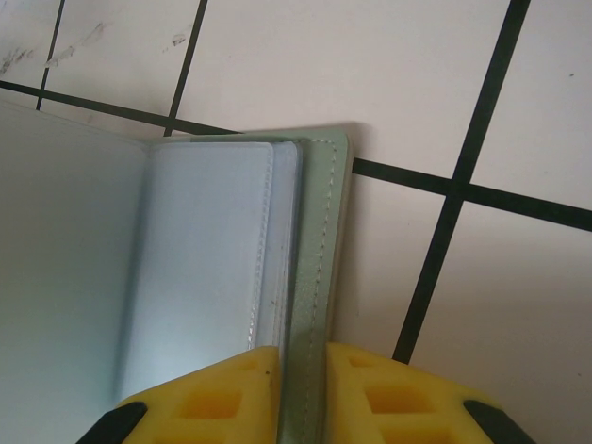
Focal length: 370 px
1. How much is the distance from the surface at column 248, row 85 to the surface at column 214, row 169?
0.029 m
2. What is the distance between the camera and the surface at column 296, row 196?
0.094 m
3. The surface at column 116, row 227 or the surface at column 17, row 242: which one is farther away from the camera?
The surface at column 116, row 227
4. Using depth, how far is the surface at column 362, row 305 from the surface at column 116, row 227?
0.080 m
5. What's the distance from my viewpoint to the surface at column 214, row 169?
0.110 m
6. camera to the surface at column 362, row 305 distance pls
0.092 m
